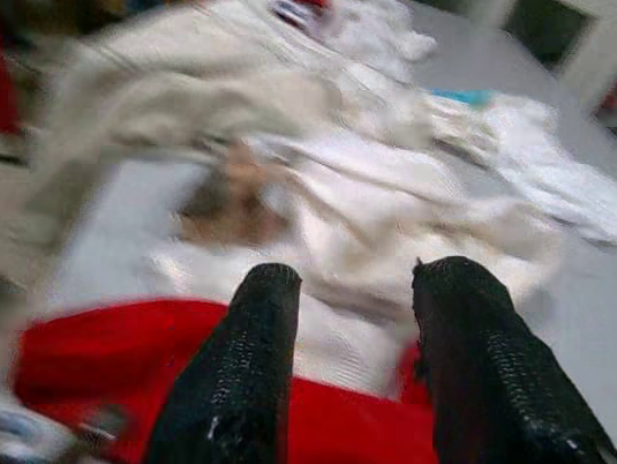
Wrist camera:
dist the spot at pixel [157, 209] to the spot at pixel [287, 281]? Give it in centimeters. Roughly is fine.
about 27 centimetres
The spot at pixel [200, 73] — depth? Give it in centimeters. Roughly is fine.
about 45 centimetres
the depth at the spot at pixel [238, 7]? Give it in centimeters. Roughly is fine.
about 58 centimetres
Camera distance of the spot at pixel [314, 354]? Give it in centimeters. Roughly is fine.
about 25 centimetres
